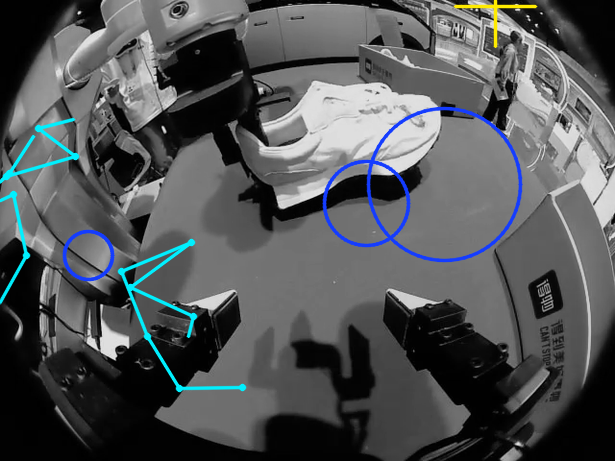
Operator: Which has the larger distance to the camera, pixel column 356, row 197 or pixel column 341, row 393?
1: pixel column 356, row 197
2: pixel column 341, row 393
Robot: 1: pixel column 356, row 197
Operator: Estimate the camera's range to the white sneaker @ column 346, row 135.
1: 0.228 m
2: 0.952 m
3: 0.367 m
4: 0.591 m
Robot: 1: 0.228 m
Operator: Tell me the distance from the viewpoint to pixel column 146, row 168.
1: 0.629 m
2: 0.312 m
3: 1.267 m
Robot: 3: 1.267 m
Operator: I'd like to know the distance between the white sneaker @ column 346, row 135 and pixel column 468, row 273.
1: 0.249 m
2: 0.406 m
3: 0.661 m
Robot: 1: 0.249 m
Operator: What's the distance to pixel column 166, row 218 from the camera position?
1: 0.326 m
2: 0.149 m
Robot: 1: 0.326 m
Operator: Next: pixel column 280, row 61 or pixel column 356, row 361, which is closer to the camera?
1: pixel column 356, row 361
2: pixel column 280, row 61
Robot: 1: pixel column 356, row 361
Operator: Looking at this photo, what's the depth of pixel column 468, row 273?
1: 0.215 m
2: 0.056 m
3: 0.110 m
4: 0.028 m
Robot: 1: 0.215 m
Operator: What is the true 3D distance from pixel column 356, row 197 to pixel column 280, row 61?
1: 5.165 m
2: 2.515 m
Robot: 2: 2.515 m
